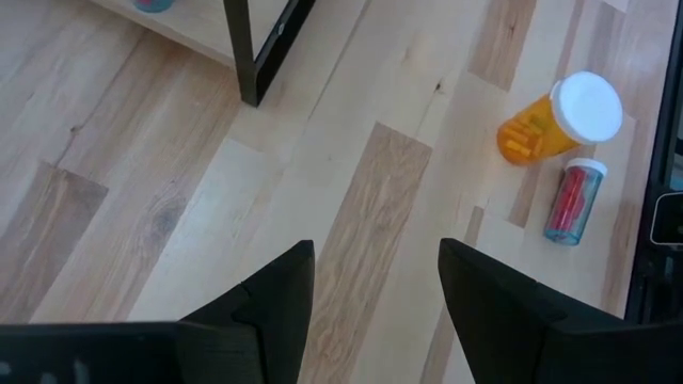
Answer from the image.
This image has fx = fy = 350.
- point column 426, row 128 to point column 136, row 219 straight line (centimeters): 20
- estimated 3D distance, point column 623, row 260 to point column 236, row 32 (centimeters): 32
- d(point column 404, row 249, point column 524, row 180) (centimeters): 11
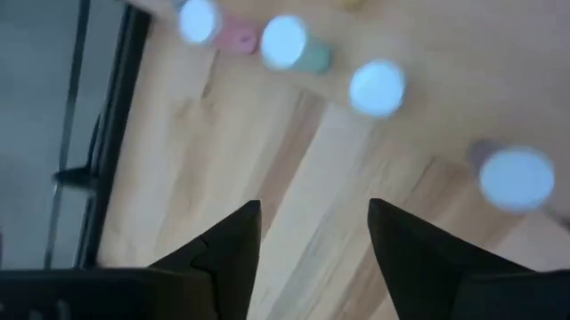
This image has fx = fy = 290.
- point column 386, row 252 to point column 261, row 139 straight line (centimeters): 22
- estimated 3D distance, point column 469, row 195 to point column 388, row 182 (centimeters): 6
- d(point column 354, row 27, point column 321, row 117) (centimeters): 9
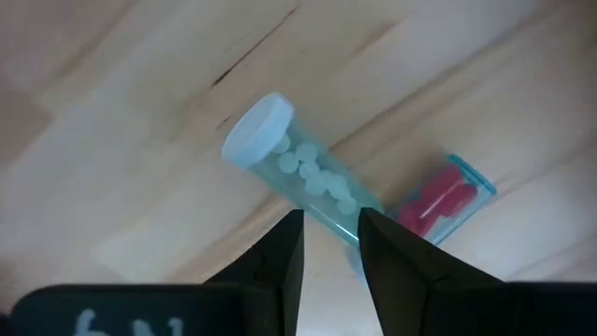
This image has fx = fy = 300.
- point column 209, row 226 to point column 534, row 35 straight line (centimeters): 14
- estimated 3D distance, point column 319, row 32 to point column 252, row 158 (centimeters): 5
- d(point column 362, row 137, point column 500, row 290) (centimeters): 8
